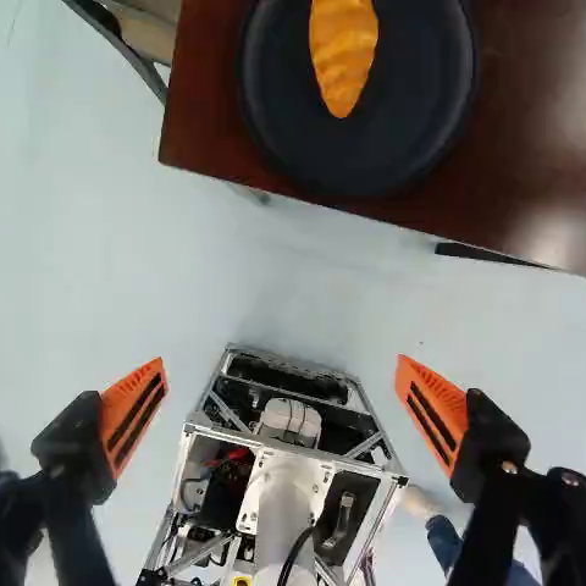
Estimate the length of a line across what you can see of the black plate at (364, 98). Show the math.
Actual size ≈ 24.9 cm
Endpoints: (239, 98), (470, 98)
Size in pixels = 470 − 239 = 231 px
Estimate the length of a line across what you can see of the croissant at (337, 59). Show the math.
Actual size ≈ 6.1 cm
Endpoints: (311, 59), (372, 59)
Size in pixels = 372 − 311 = 61 px
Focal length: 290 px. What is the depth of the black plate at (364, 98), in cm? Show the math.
Depth = focal length × actual size / size in pixels = 290 × 24.9 / 231 = 31.3 cm
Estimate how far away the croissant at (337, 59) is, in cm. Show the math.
Depth = focal length × actual size / size in pixels = 290 × 6.1 / 61 = 29.0 cm
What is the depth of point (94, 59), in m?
0.92
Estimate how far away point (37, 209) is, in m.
1.06
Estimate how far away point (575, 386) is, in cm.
115.2
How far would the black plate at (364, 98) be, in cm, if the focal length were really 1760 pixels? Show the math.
Depth = focal length × actual size / size in pixels = 1760 × 24.9 / 231 = 189.7 cm
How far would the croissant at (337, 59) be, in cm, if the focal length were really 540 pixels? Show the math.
Depth = focal length × actual size / size in pixels = 540 × 6.1 / 61 = 54.0 cm
